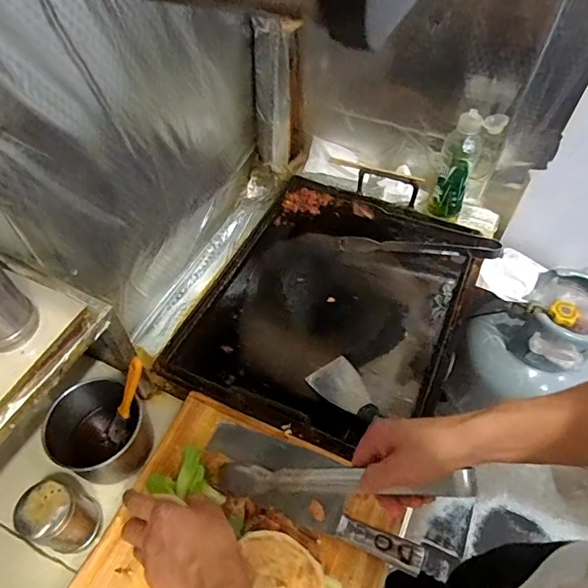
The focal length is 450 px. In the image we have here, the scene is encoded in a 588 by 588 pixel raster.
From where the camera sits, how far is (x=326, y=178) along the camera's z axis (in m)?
1.023

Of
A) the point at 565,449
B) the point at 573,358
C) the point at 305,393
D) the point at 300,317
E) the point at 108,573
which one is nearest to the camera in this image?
the point at 565,449

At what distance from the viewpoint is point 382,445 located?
0.451 m

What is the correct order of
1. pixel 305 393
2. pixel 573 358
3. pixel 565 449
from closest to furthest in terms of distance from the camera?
pixel 565 449 < pixel 305 393 < pixel 573 358

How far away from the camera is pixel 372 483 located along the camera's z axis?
457mm

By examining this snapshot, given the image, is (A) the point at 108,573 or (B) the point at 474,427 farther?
(A) the point at 108,573

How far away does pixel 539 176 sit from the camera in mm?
938

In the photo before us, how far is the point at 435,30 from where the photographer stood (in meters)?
0.759

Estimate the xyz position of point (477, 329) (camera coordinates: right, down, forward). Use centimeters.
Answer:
(44.6, 8.7, 109.0)

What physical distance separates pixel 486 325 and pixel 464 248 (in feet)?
1.099

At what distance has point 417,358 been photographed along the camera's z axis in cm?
72.8

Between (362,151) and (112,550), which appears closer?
(112,550)

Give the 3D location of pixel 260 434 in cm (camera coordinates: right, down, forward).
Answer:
(-4.7, 20.2, 64.4)

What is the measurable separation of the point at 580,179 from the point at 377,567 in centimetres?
83.7

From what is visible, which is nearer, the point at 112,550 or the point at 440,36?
the point at 112,550

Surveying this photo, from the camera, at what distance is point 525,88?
0.795 meters

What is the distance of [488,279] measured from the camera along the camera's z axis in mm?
1013

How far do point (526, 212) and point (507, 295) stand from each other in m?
0.193

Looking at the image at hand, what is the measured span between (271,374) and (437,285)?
13.44 inches

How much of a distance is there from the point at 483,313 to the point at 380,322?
412 millimetres

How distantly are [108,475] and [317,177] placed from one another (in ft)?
2.398

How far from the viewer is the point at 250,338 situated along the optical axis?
75.3cm

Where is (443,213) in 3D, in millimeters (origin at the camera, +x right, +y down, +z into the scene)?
(305, -163, 911)
